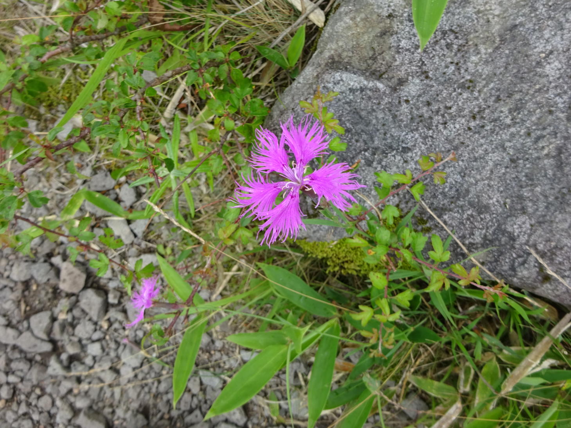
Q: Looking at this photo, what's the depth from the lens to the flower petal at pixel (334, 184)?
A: 19.4 centimetres or so.
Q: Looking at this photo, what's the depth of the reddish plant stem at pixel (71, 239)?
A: 25.4 centimetres or so.
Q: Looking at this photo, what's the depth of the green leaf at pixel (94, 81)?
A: 23.8 centimetres or so.
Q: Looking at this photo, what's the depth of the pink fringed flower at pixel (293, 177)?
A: 20.1 centimetres or so.
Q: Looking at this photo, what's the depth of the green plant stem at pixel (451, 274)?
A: 20.5 centimetres or so.
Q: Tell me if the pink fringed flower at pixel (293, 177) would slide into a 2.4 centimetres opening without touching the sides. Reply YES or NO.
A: NO
